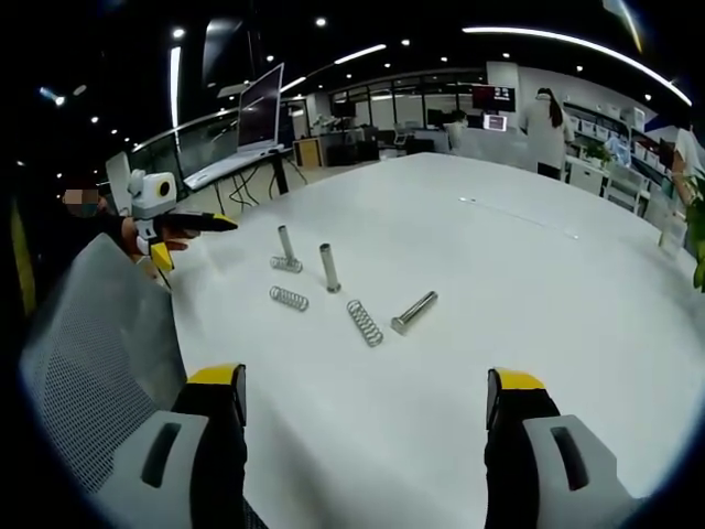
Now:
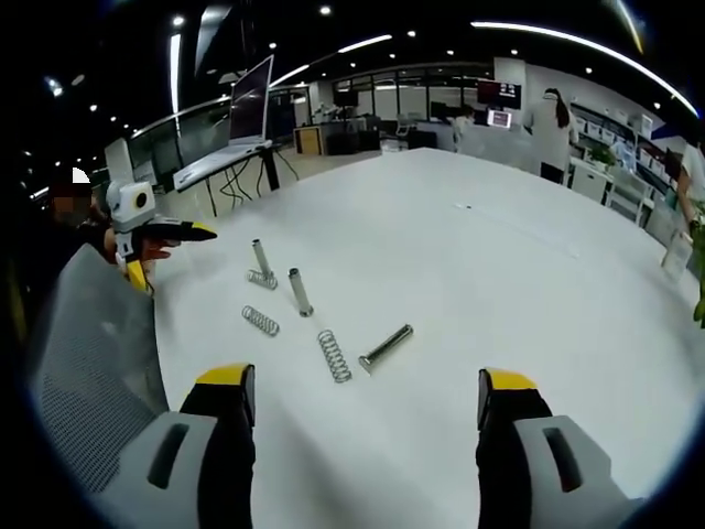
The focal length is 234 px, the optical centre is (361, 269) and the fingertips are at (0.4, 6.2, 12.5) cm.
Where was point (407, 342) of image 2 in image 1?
[434, 306]
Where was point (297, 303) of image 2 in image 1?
[326, 279]
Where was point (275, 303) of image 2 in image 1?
[302, 283]
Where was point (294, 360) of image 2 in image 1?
[325, 330]
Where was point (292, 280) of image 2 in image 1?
[323, 254]
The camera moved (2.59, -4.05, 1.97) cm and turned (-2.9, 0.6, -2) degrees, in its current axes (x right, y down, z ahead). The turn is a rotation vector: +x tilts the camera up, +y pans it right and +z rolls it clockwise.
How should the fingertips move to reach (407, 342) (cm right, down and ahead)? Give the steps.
Match in image 1: (434, 306)
Lens distortion: small
With the camera's turn undone = (434, 306) rotated by (2.9, -0.6, 2) degrees = (430, 296)
Parallax in y = 296 - 342 = -46 px
Pixels from centre = 296 - 269 = 27 px
Depth = (focal length * move down - pixels from centre * move ahead) / parallax = (234 * (-4.05) - 27 * 1.97) / (-46) = (-947.7 - 53.19) / (-46) = -1000.89 / (-46) = 21.8 cm
Right of the camera ≈ 4.5 cm
Down from the camera ≈ 7.0 cm
From the fingertips = (right, down, depth) - fingertips = (4.5, 7.0, 21.8) - (0.4, 6.2, 12.5) = (4.1, 0.8, 9.3) cm
Is that point where the fingertips would close? no
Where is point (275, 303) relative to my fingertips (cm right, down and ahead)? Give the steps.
Match in image 1: (302, 283)
Lens distortion: small
With the camera's turn undone = (302, 283) rotated by (2.9, -0.6, 2) degrees = (299, 269)
Parallax in y = 269 - 303 = -34 px
Pixels from centre = 269 - 269 = 0 px
Depth = (focal length * move down - pixels from centre * move ahead) / parallax = (234 * (-4.05) - 0 * 1.97) / (-34) = (-947.7 - 0) / (-34) = -947.7 / (-34) = 27.9 cm
Right of the camera ≈ -10.8 cm
Down from the camera ≈ 4.3 cm
From the fingertips = (right, down, depth) - fingertips = (-10.8, 4.3, 27.9) - (0.4, 6.2, 12.5) = (-11.2, -1.9, 15.4) cm
Is that point where the fingertips would close? no
